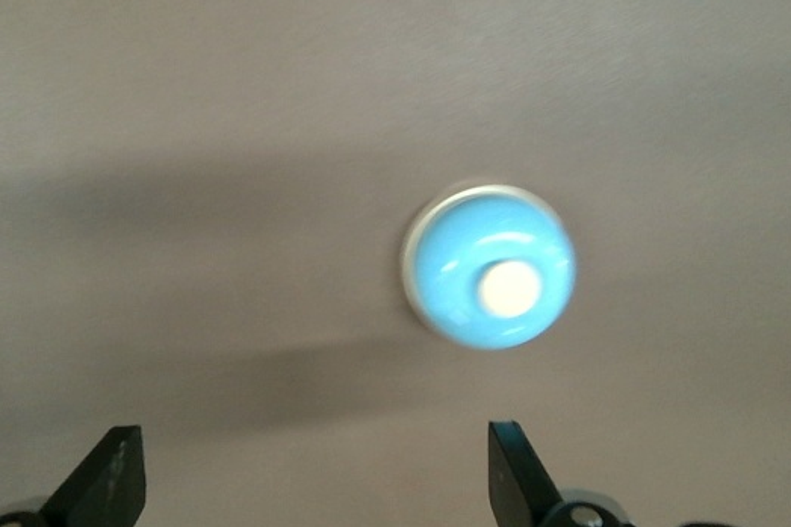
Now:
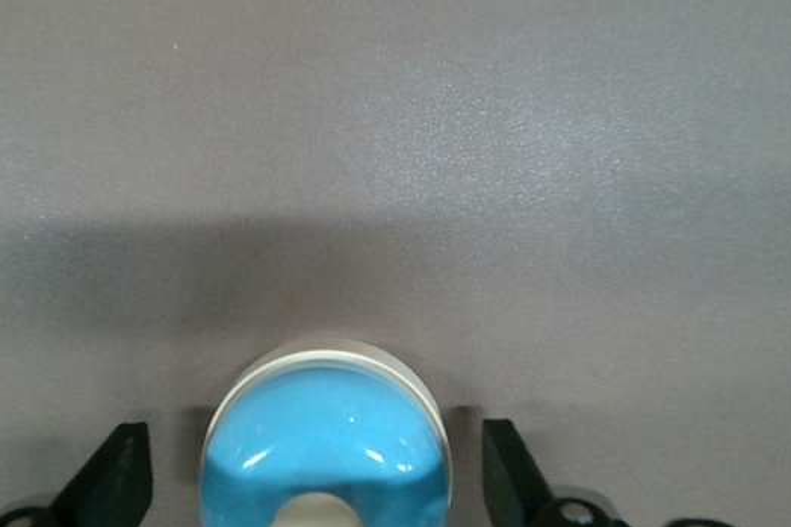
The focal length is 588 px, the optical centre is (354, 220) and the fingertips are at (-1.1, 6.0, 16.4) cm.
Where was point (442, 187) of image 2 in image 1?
[547, 74]
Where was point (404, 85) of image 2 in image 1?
[522, 4]
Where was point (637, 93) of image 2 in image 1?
out of view
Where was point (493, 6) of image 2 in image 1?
out of view
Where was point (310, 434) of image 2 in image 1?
[491, 235]
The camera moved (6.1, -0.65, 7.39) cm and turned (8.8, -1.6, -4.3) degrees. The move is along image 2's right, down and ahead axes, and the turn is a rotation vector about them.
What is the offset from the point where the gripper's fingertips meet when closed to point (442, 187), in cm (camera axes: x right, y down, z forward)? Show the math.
In image 1: (547, 74)
Lens distortion: small
Without the rotation = (547, 74) rotated by (-8.8, 1.6, 4.3) degrees = (567, 181)
Disparity in x = 567 - 442 = 125 px
Pixels from centre = 567 - 354 = 213 px
Depth = (focal length · move right - pixels from centre · move ahead) / disparity = (588 · 6.1 - 213 · 7.39) / 125 = (3586.8 - 1574.07) / 125 = 2012.73 / 125 = 16.1 cm
Right of the camera = (x - centre x) · depth / focal length = (442 - 354) · 16.1 / 588 = 2.4 cm
Down from the camera = (y - centre y) · depth / focal length = (187 - 220) · 16.1 / 588 = -0.9 cm
Offset = (right, down, depth) - fingertips = (2.4, -0.9, 16.1) - (-1.1, 6.0, 16.4) = (3.5, -6.9, -0.3) cm
Between the fingers? no
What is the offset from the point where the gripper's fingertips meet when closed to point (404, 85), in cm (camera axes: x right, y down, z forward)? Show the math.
In image 1: (522, 4)
Lens distortion: small
Without the rotation = (522, 4) rotated by (-8.8, 1.6, 4.3) degrees = (545, 113)
Disparity in x = 545 - 404 = 141 px
Pixels from centre = 545 - 354 = 191 px
Depth = (focal length · move right - pixels from centre · move ahead) / disparity = (588 · 6.1 - 191 · 7.39) / 141 = (3586.8 - 1411.49) / 141 = 2175.31 / 141 = 15.4 cm
Right of the camera = (x - centre x) · depth / focal length = (404 - 354) · 15.4 / 588 = 1.3 cm
Down from the camera = (y - centre y) · depth / focal length = (85 - 220) · 15.4 / 588 = -3.5 cm
Offset = (right, down, depth) - fingertips = (1.3, -3.5, 15.4) - (-1.1, 6.0, 16.4) = (2.4, -9.5, -1.0) cm
Between the fingers? no
